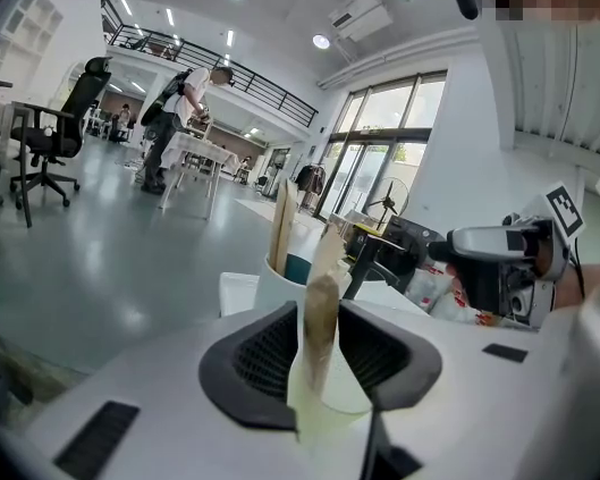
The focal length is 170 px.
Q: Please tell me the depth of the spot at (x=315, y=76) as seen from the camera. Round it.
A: Depth: 15 ft.
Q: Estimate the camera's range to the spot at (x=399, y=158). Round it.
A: Roughly 9 ft.
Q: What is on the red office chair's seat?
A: The office chair is black, not red.
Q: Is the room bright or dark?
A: Bright
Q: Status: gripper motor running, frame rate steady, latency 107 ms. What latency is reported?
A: 107 ms
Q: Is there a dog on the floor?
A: No
